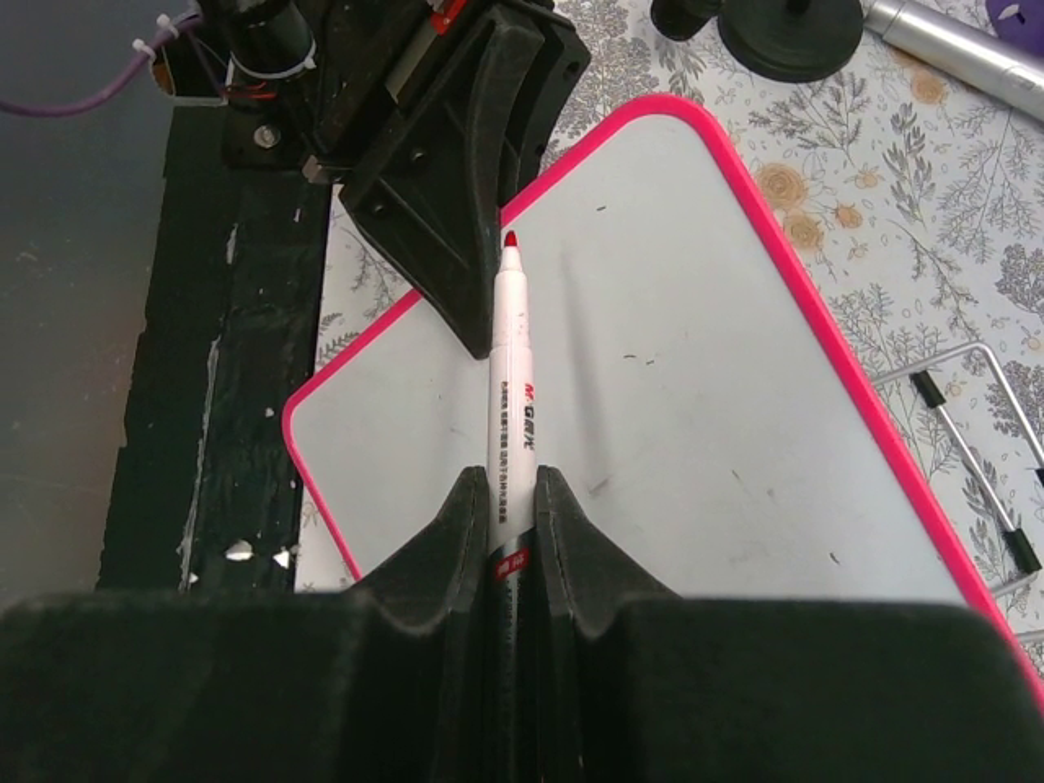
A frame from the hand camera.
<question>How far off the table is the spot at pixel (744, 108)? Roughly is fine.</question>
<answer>The spot at pixel (744, 108) is 0 cm above the table.</answer>
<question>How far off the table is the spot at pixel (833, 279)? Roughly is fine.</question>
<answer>Relative to the table, the height of the spot at pixel (833, 279) is 0 cm.</answer>
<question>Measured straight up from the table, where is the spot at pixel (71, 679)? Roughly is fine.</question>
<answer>Measured up from the table, the spot at pixel (71, 679) is at 38 cm.</answer>
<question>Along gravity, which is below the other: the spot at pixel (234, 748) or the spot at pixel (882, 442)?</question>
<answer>The one that's lower is the spot at pixel (882, 442).</answer>
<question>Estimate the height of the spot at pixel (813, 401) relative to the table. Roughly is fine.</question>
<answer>The spot at pixel (813, 401) is 23 cm above the table.</answer>
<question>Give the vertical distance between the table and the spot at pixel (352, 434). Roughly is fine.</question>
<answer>The spot at pixel (352, 434) is 10 cm above the table.</answer>
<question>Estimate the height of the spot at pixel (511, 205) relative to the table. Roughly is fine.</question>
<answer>Measured up from the table, the spot at pixel (511, 205) is at 20 cm.</answer>
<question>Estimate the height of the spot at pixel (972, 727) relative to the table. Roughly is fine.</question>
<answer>Relative to the table, the height of the spot at pixel (972, 727) is 38 cm.</answer>
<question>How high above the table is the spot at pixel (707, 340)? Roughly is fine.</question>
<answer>Relative to the table, the height of the spot at pixel (707, 340) is 22 cm.</answer>
